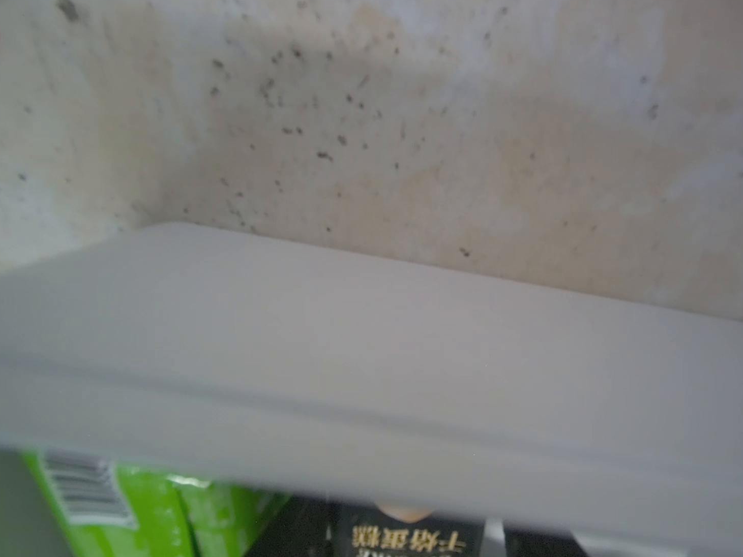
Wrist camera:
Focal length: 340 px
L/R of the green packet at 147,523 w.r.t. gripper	left
